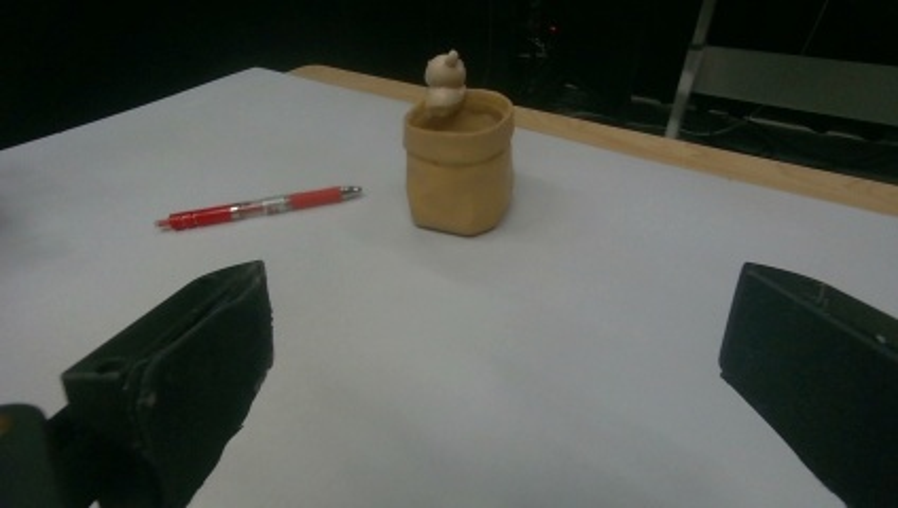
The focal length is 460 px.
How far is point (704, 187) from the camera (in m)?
0.359
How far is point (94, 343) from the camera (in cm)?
25.1
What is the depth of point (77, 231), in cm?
33.8
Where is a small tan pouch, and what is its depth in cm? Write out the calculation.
Position in the image: (458, 176)
Edge pixels: (458, 53), (458, 233)
Span in pixels = 233 - 53 = 180 px
Physical span ≈ 11.9 cm
Distance = focal length · physical span / span in pixels = 460 · 11.9 / 180 = 30.4 cm
